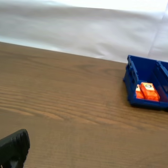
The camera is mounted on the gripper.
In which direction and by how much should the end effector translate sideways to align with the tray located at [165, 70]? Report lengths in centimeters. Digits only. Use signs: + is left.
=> -16.1
